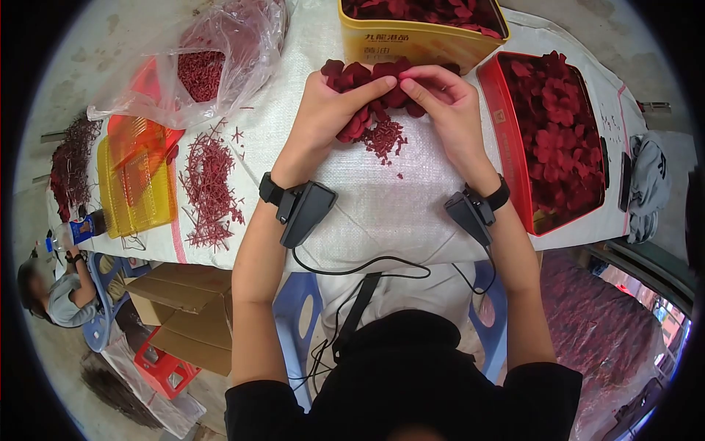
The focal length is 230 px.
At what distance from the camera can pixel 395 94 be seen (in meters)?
0.20

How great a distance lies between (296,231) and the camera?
21.5cm

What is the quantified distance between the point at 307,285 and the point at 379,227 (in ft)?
0.92

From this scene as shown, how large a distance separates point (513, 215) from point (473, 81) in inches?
7.85

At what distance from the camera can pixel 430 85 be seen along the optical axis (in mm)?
220

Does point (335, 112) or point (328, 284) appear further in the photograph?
point (328, 284)

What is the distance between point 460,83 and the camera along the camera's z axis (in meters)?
0.19

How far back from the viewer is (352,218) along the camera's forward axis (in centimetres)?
30.0

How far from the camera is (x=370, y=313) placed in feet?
1.39

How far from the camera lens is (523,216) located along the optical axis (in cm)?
25.2

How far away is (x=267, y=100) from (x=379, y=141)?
166 mm

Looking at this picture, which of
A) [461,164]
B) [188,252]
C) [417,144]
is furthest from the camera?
[188,252]

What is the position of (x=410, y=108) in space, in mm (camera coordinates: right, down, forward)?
(67, -148, 260)

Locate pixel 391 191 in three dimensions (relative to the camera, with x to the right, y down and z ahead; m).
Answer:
(0.042, -0.042, 0.292)

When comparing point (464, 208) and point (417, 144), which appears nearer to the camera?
point (464, 208)

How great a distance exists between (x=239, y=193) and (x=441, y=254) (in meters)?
0.30

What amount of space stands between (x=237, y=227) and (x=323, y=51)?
11.13 inches

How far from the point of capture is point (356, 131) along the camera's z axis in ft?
0.72

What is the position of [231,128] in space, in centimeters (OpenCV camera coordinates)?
(-18.6, -13.8, 27.0)

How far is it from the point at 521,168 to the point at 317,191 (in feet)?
0.83

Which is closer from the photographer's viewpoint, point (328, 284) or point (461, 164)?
point (461, 164)

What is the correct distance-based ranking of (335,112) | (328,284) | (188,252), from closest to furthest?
(335,112) < (188,252) < (328,284)

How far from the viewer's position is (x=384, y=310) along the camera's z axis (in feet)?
1.39
